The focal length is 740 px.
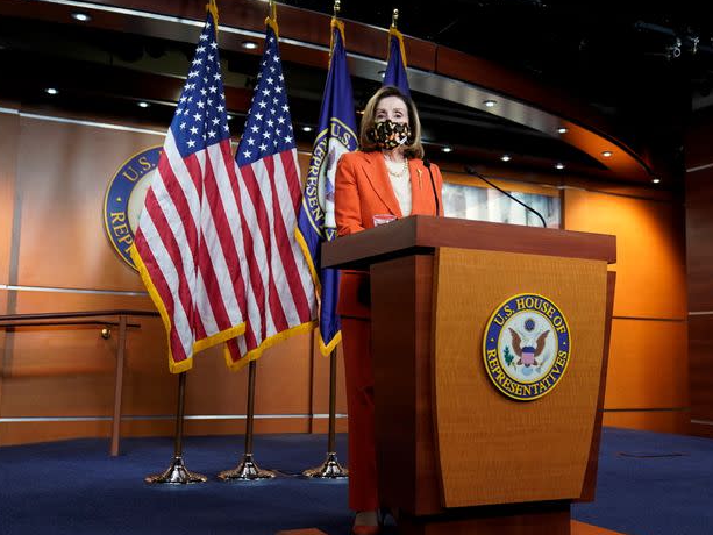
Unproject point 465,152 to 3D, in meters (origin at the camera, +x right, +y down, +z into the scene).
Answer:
(1.07, -1.12, 7.20)

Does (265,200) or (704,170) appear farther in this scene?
(704,170)

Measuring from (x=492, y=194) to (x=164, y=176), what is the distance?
447 centimetres

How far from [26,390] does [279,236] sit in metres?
2.77

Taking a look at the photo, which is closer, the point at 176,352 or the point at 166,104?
the point at 176,352

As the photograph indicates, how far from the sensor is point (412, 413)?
6.01ft

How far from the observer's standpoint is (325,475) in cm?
399

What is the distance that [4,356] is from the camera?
559 centimetres

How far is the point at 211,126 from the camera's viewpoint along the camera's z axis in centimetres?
401

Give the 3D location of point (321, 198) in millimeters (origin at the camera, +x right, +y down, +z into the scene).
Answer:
(-195, -391, 4202)

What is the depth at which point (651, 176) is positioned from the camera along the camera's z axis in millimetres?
7887

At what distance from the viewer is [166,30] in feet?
15.0

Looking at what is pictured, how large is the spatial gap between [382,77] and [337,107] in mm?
1116

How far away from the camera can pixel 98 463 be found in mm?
4434

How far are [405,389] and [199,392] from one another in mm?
4617

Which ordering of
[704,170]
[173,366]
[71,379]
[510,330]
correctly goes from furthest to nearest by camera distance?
[704,170]
[71,379]
[173,366]
[510,330]

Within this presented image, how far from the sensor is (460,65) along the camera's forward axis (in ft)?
17.3

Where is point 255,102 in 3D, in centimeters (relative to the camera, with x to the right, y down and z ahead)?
(-57, -94, 425)

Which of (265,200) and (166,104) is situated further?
(166,104)

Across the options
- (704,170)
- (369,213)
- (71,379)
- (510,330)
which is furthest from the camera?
(704,170)

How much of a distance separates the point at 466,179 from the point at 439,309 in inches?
228

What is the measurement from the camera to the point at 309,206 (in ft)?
13.8

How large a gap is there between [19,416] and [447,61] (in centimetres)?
408
